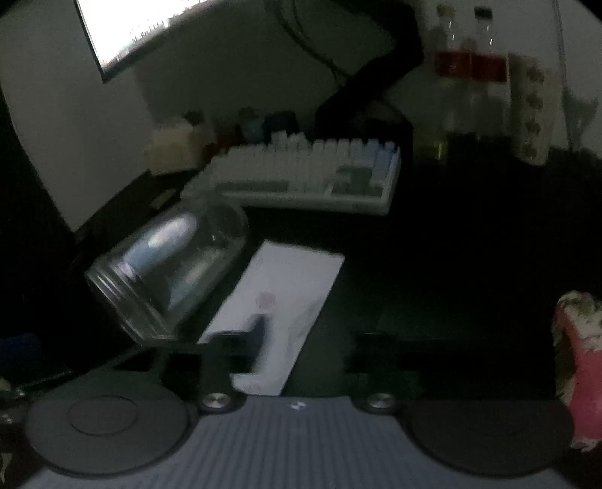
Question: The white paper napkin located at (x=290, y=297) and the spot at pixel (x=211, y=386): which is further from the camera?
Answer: The white paper napkin located at (x=290, y=297).

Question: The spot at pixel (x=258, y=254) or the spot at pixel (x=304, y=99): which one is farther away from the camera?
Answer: The spot at pixel (x=304, y=99).

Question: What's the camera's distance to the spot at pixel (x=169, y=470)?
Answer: 1.3 in.

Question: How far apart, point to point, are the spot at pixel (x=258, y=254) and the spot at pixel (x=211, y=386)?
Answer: 8.8 in.

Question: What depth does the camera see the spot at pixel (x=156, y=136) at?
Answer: 21.0 in.

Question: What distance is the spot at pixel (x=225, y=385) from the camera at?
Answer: 2.4 in.

